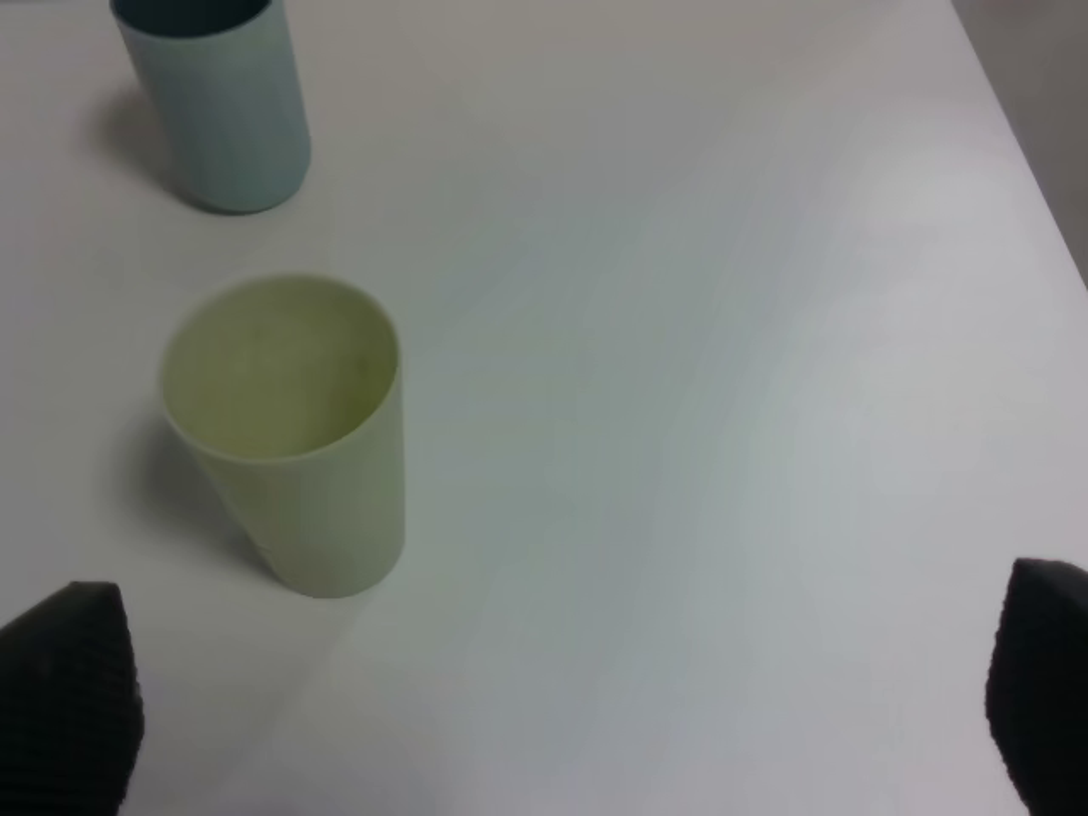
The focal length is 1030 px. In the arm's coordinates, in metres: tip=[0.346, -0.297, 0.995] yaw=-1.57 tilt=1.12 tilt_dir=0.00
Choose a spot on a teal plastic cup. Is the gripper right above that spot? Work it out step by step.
Teal plastic cup: at (216, 96)
Spot straight below the gripper: below the image
Offset right in the image: about -0.134 m
Offset up in the image: about 0.340 m
Image right, in the arm's axes = (cos(yaw), sin(yaw)) = (cos(-1.57), sin(-1.57)) = (0.001, -1.000)
Image up, in the arm's axes = (-sin(yaw), cos(yaw)) = (1.000, 0.001)
Move = offset right * image right + offset up * image up = -0.134 * (0.001, -1.000) + 0.340 * (1.000, 0.001) = (0.340, 0.134) m
Goal = tip + move = (0.346, -0.297) + (0.340, 0.134) = (0.686, -0.163) m
Distance to move = sqrt(0.340^2 + 0.134^2) = 0.365 m
Lined up (within 0.02 m)? 0.365 >= 0.02, so no
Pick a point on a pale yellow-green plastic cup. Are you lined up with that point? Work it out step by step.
Pale yellow-green plastic cup: at (289, 436)
Spot straight below the gripper: below the image
Offset right in the image: about -0.089 m
Offset up in the image: about 0.192 m
Image right, in the arm's axes = (cos(yaw), sin(yaw)) = (cos(-1.57), sin(-1.57)) = (0.001, -1.000)
Image up, in the arm's axes = (-sin(yaw), cos(yaw)) = (1.000, 0.001)
Move = offset right * image right + offset up * image up = -0.089 * (0.001, -1.000) + 0.192 * (1.000, 0.001) = (0.192, 0.089) m
Goal = tip + move = (0.346, -0.297) + (0.192, 0.089) = (0.538, -0.208) m
Distance to move = sqrt(0.192^2 + 0.089^2) = 0.212 m
Lined up (within 0.02 m)? 0.212 >= 0.02, so no
